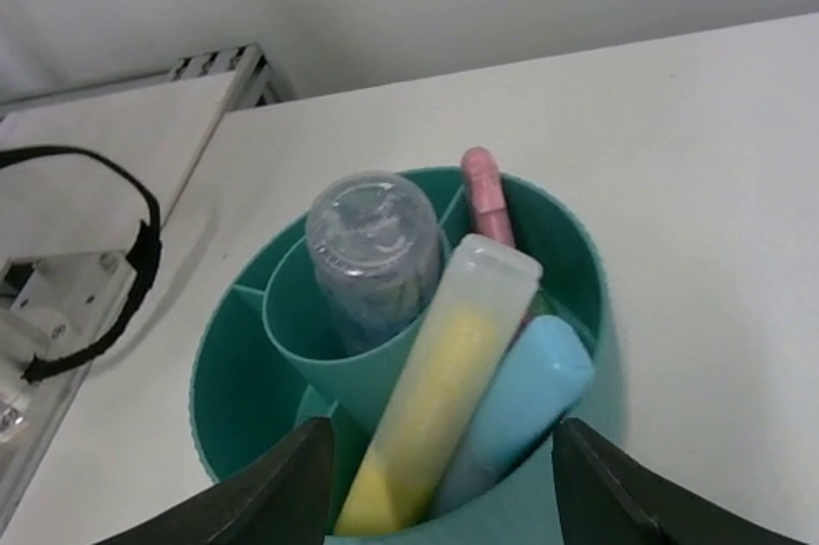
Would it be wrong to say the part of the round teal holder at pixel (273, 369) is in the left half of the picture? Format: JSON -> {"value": "no"}
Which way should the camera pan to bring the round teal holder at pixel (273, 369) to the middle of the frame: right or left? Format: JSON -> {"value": "left"}
